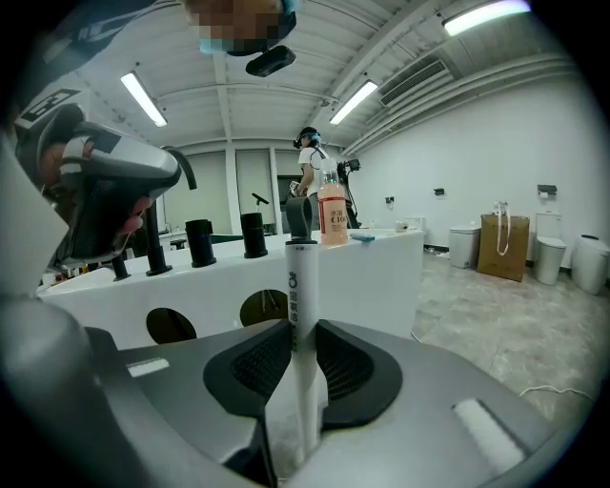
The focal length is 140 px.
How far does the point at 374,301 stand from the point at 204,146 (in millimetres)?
3716

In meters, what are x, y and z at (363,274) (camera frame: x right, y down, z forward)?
(0.136, 0.065, 0.318)

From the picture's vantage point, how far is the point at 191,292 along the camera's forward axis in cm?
18.9

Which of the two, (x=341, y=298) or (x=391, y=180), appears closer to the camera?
(x=341, y=298)

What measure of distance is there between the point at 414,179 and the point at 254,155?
10.785 ft

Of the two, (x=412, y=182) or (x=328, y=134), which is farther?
(x=328, y=134)

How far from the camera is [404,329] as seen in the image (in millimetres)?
461

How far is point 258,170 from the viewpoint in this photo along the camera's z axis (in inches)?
112.90

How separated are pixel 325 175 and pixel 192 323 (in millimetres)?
383

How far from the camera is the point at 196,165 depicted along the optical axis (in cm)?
234.3

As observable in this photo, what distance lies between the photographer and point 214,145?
2.32m

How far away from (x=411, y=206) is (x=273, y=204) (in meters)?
2.84

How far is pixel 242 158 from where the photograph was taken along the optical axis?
8.831 ft

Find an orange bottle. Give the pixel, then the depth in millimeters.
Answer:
(331,217), 282 millimeters

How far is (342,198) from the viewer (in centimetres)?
28.3

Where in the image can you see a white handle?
(300, 315)

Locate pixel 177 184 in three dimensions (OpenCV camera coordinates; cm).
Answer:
(-267.2, -131.2, 225.6)

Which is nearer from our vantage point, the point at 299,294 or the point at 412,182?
the point at 299,294

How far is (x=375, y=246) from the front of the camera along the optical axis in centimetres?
32.0
